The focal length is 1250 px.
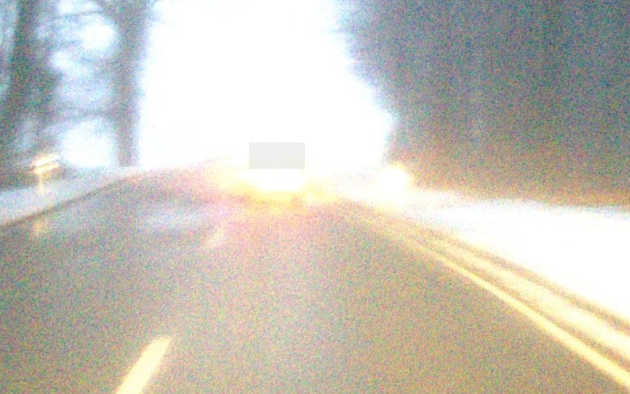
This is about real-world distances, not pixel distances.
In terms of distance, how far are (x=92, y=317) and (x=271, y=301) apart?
1855 mm

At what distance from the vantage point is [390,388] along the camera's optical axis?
7.80 metres

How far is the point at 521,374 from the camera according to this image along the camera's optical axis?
8291 millimetres

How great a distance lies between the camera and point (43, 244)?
27.4 metres

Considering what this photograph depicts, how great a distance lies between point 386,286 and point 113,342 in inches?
178

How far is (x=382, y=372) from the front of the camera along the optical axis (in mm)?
8361

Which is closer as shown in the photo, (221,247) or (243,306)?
(243,306)

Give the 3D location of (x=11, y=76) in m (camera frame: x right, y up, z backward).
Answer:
(-10.30, 3.95, -43.18)

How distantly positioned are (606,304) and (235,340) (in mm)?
3987

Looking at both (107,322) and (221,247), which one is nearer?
(107,322)

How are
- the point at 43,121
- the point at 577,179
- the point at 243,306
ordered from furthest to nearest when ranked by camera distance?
1. the point at 43,121
2. the point at 577,179
3. the point at 243,306

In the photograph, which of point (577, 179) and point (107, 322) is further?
point (577, 179)

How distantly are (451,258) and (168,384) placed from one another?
906cm

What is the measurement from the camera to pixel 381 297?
12.3 m

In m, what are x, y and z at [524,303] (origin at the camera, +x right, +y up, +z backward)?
(2.04, -0.99, -12.17)

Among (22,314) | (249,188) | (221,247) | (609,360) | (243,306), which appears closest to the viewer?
(609,360)

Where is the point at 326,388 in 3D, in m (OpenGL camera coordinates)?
(0.08, -1.15, -7.93)

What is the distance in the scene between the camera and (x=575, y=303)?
12392mm

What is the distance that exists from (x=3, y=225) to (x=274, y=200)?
37.4 feet

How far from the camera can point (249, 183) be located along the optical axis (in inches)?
1181

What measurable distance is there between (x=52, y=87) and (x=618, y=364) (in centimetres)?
4240

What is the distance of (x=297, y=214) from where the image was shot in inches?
1182

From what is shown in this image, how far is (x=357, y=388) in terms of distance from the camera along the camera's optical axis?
7.81 metres
